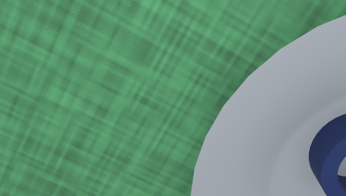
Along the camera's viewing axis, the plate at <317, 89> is 16.2 cm out.
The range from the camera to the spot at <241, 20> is 16.2 cm.
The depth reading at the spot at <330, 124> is 17.2 cm.
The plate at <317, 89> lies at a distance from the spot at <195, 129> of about 6.7 cm.
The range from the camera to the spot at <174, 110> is 18.1 cm.
